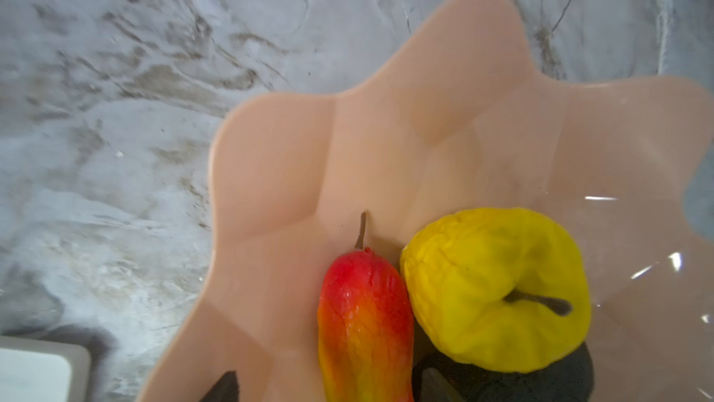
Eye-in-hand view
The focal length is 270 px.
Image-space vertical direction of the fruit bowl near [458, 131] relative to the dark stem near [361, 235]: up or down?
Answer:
up
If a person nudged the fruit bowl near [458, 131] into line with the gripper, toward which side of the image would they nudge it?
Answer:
left
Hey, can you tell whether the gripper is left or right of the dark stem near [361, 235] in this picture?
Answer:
left
